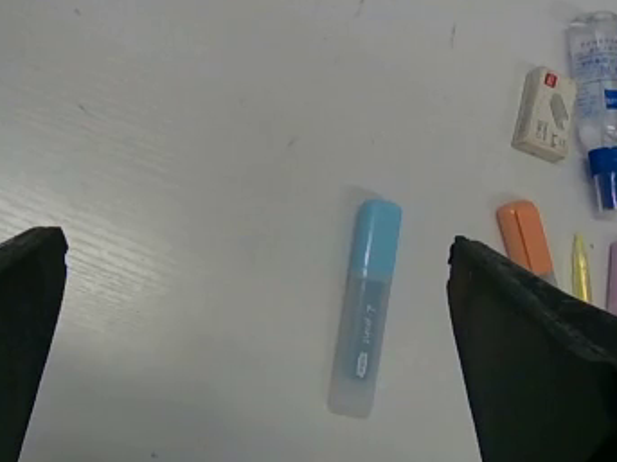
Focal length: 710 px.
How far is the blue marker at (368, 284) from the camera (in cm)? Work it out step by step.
Physical span ~ 11.6 cm
Endpoints: (349, 414), (381, 200)
Apparent span = sqrt((381 - 349)**2 + (414 - 200)**2) = 216 px
Distance from the camera = focal length * physical span / apparent span = 710 * 11.6 / 216 = 38.1 cm
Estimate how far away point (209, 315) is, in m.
0.37
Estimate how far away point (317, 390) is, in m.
0.38
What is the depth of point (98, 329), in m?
0.36
